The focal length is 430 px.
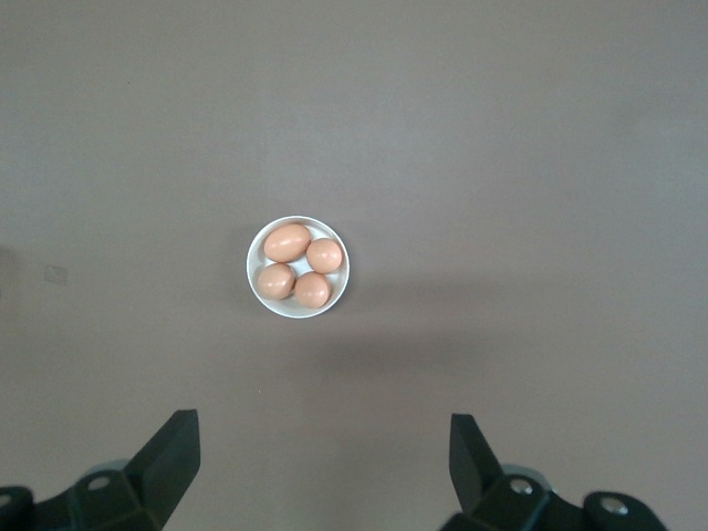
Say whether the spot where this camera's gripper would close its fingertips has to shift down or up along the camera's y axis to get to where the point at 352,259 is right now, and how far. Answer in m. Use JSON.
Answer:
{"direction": "up", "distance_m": 0.070}

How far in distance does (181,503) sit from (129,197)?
1.388 feet

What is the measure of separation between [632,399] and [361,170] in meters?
0.46

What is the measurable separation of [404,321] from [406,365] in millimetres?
59

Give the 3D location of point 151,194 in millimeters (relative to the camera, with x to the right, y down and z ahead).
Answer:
(-258, -92, 535)

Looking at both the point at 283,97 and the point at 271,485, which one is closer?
the point at 283,97

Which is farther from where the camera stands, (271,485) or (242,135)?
(271,485)

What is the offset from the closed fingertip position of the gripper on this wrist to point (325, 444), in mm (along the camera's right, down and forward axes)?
(-31, 178, 410)

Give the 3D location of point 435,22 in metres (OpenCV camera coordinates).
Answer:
(0.093, -0.289, 0.502)

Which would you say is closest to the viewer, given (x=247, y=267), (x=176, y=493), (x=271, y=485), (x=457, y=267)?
(x=176, y=493)

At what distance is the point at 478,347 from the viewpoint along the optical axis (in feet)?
1.81

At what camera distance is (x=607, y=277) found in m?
0.54

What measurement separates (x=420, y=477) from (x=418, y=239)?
1.058 feet

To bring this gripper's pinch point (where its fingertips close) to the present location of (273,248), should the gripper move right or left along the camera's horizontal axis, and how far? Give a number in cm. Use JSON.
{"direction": "left", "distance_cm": 8.6}

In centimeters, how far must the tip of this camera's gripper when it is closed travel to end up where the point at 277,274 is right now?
35.0

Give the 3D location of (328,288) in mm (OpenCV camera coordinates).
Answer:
(-34, 24, 502)

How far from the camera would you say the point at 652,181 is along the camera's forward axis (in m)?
0.52

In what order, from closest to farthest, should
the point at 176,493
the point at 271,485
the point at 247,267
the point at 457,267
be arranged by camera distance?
the point at 176,493 → the point at 247,267 → the point at 457,267 → the point at 271,485

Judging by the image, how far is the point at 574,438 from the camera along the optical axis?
566mm

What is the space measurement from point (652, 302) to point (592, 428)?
0.18 metres

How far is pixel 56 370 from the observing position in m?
0.57

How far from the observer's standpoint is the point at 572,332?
548 mm

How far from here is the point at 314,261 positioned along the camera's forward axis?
494 mm

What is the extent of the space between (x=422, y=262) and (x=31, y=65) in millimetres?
535

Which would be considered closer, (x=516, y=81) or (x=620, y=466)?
(x=516, y=81)

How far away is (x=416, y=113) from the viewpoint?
51.6cm

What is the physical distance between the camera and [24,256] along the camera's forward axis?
0.55 metres
